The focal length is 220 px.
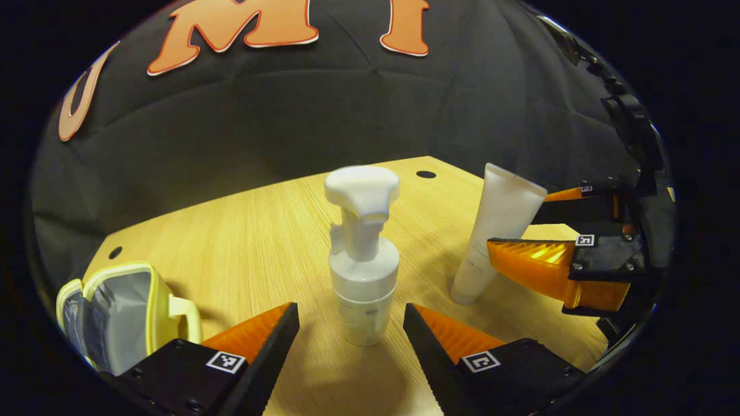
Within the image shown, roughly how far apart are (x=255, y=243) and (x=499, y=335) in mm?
402

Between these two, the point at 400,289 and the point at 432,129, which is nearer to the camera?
the point at 400,289

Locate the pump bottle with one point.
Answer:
(363,270)

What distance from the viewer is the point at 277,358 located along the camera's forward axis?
83 millimetres

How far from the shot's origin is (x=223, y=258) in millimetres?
285

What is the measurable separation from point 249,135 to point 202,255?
0.977ft

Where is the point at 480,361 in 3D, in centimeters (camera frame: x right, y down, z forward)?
(5.2, 7.5, 6.3)

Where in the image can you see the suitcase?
(120, 311)

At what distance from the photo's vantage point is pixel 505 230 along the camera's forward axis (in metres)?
0.16

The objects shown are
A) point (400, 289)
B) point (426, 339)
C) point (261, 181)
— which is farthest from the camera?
point (261, 181)

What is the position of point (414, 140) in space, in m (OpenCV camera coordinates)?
(0.137, -0.234, 0.624)

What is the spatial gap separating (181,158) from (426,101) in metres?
0.66

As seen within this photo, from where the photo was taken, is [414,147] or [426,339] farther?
[414,147]

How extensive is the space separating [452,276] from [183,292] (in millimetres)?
395

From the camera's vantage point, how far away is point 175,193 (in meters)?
0.37

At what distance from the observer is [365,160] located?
1.951ft

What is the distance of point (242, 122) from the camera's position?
36.8cm

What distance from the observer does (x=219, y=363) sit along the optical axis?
0.166ft

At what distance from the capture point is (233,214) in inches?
15.39
